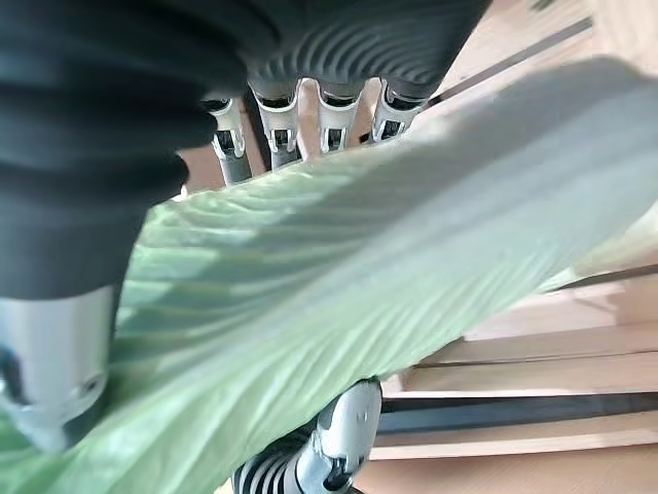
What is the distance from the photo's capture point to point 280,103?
0.125 meters

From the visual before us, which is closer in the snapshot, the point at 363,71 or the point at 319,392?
the point at 363,71

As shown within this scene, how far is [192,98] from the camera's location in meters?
0.062

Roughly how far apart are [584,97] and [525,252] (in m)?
0.067

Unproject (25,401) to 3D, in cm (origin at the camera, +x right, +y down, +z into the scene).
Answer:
(-6.4, 3.1, 7.2)

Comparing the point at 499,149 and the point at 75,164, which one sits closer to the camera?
the point at 75,164

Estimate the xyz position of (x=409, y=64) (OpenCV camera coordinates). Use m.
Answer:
(0.027, -0.055, 0.090)

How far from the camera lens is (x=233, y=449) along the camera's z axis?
119 mm

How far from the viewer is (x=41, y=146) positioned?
0.049m

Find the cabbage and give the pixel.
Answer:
[360,289]

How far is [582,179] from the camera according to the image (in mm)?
124

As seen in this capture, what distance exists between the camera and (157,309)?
0.303ft

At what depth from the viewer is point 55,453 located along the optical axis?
0.085 m

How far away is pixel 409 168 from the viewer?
0.404 feet

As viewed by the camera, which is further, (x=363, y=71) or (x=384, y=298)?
(x=384, y=298)

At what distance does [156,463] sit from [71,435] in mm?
25

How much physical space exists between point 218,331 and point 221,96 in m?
0.060

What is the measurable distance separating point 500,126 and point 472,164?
0.023 metres
